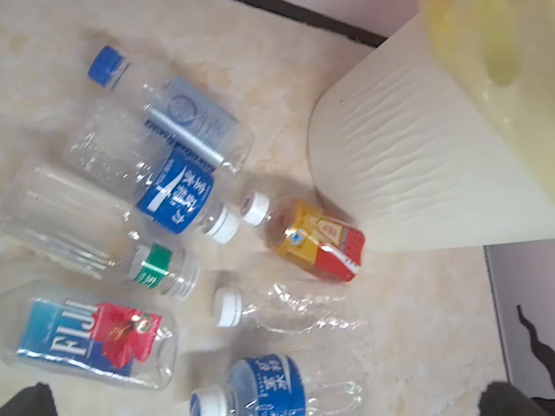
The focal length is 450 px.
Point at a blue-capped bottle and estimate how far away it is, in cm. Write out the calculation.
Position in the image: (142, 81)
Edges: (101, 50), (243, 162)
Apparent size = √((243 − 101)² + (162 − 50)²) = 181 px
True size ≈ 15.9 cm
Distance = focal length × true size / apparent size = 450 × 15.9 / 181 = 39.5 cm
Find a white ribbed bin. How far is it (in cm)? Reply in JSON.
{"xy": [410, 162], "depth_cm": 40.9}
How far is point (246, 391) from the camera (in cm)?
37.4
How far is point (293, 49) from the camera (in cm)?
58.1
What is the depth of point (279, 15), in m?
0.604
